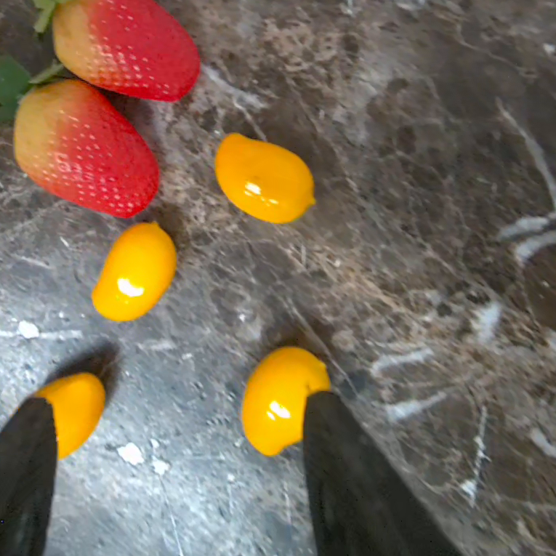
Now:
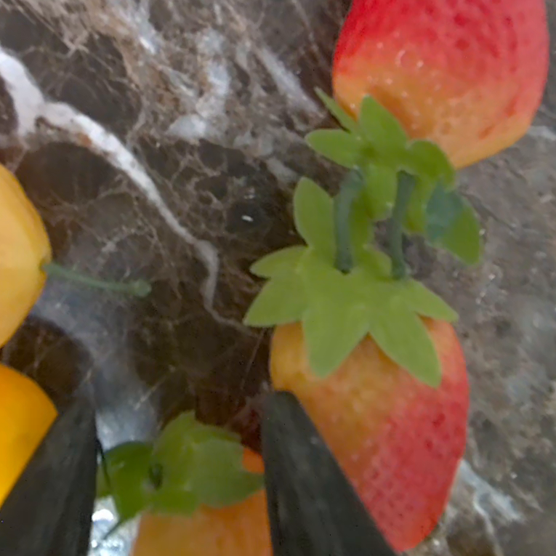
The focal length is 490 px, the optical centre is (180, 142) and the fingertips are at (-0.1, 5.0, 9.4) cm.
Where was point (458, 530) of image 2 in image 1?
[228, 121]
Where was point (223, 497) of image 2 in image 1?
[47, 83]
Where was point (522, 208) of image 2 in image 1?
out of view
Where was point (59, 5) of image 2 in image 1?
out of view
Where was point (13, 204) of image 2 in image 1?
out of view
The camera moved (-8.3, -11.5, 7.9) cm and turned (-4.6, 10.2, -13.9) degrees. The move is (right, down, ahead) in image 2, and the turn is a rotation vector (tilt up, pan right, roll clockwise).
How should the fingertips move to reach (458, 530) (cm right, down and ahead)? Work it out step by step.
Match in image 1: (228, 121)
Lens distortion: small
Without the rotation = (228, 121) rotated by (4.6, -10.2, 13.9) degrees = (150, 83)
Shift in y = 83 - 530 = -447 px
Pixels from centre = 83 - 142 = -59 px
Depth = (focal length * move down - pixels from centre * move ahead) / shift = (490 * (-11.5) - (-59) * 7.9) / (-447) = (-5635 - (-466.1)) / (-447) = -5168.9 / (-447) = 11.6 cm
Right of the camera: about 6.6 cm
Down from the camera: about 8.6 cm
Offset = (right, down, depth) - fingertips = (6.6, 8.6, 11.6) - (-0.1, 5.0, 9.4) = (6.7, 3.6, 2.2) cm
Would closing now pinch that exact spot? no
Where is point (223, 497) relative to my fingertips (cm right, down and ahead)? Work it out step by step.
Match in image 1: (47, 83)
Lens distortion: small
Without the rotation = (47, 83) rotated by (4.6, -10.2, 13.9) degrees = (-30, -6)
Shift in y = -6 - 497 = -503 px
Pixels from centre = -6 - 142 = -148 px
Depth = (focal length * move down - pixels from centre * move ahead) / shift = (490 * (-11.5) - (-148) * 7.9) / (-503) = (-5635 - (-1169.2)) / (-503) = -4465.8 / (-503) = 8.9 cm
Right of the camera: about 0.8 cm
Down from the camera: about 6.1 cm
Offset = (right, down, depth) - fingertips = (0.8, 6.1, 8.9) - (-0.1, 5.0, 9.4) = (0.9, 1.1, -0.5) cm
Would closing now pinch that exact spot? yes
